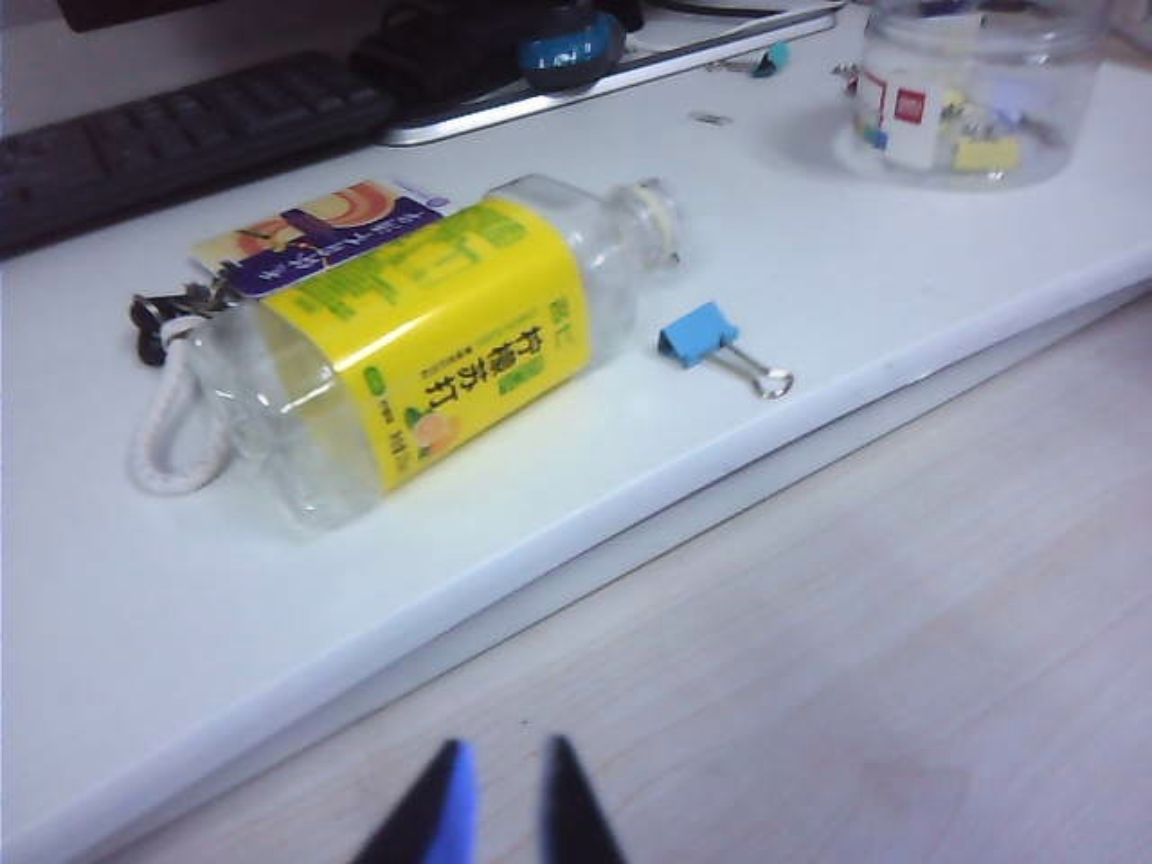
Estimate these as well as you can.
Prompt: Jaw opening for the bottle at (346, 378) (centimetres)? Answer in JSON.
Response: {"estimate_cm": 6.1}

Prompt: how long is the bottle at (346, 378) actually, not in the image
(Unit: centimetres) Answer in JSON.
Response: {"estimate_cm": 16.9}

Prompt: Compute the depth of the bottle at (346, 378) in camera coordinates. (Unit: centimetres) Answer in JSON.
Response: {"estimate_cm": 21.4}

